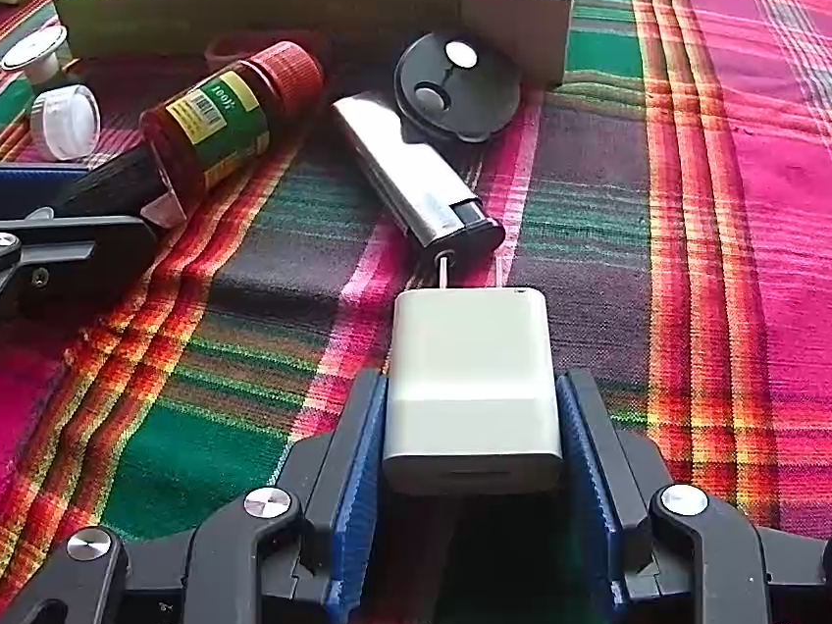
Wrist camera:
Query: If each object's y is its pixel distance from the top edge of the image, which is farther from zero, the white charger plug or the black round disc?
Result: The white charger plug.
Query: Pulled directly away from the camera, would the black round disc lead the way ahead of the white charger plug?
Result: Yes.
